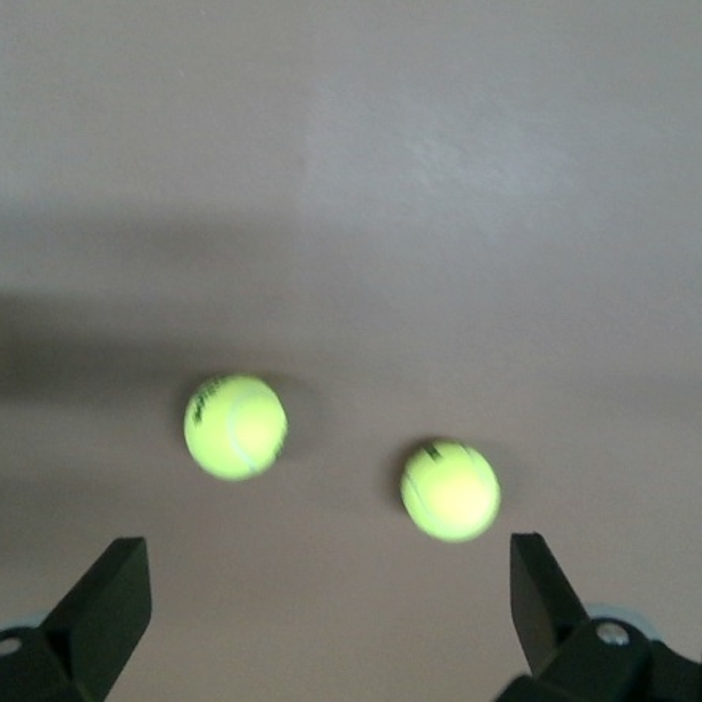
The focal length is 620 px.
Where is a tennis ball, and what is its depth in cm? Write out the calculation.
Location: (234, 423)
Edges: (235, 375), (235, 480)
Apparent span = 480 - 375 = 105 px
Physical span: about 6.8 cm
Depth = focal length * physical span / apparent span = 620 * 6.8 / 105 = 40.2 cm
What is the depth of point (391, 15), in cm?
39.9
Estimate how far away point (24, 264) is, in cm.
41.1
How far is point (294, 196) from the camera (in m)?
0.417
